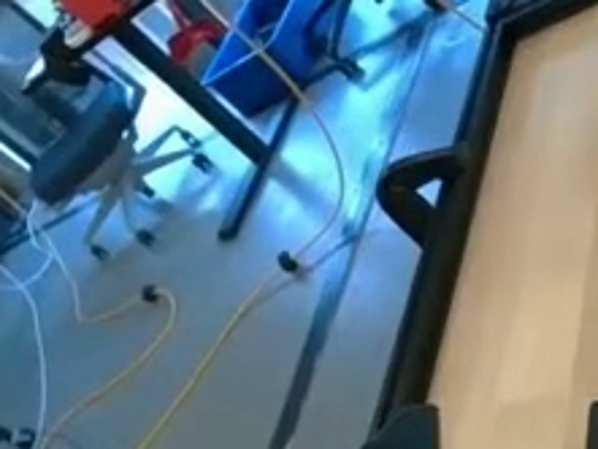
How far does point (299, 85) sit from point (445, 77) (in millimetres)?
827

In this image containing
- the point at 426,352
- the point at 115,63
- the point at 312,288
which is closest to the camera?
the point at 426,352

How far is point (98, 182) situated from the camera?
3.64m

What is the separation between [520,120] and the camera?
0.62 metres

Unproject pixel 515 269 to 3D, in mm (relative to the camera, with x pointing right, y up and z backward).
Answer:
(132, -27, -520)

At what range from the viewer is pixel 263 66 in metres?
3.34

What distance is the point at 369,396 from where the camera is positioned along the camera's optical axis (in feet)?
6.26

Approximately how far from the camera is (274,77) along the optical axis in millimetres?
3348

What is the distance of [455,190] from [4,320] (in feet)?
12.33

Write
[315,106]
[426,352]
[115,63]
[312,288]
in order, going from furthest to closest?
[115,63] → [315,106] → [312,288] → [426,352]

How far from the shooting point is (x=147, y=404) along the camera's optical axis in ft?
8.62

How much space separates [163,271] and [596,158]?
2.74 meters

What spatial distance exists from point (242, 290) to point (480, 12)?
1120 millimetres

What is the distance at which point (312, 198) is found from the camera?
2.73 meters

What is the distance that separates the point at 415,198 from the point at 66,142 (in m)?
3.03

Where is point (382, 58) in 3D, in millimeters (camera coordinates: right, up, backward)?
(297, 567, -3055)

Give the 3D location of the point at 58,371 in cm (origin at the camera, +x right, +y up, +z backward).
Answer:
(-85.5, -53.7, -326.6)

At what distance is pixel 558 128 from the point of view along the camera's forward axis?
580mm

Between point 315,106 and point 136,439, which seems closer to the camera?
point 136,439

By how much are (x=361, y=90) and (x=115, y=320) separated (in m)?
1.18

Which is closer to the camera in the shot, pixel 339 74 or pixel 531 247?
pixel 531 247

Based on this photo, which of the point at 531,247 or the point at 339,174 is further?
the point at 339,174

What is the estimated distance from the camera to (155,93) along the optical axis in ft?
12.58
